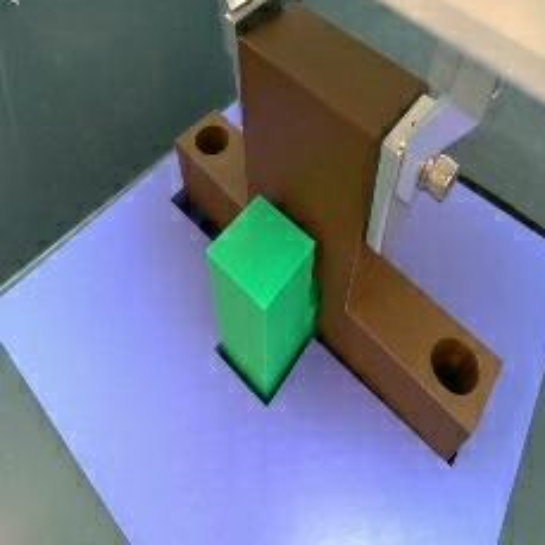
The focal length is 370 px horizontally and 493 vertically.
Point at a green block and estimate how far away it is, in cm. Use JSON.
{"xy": [260, 267], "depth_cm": 13.7}
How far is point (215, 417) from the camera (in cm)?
16.2
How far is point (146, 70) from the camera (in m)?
0.29
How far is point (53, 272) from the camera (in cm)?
19.4
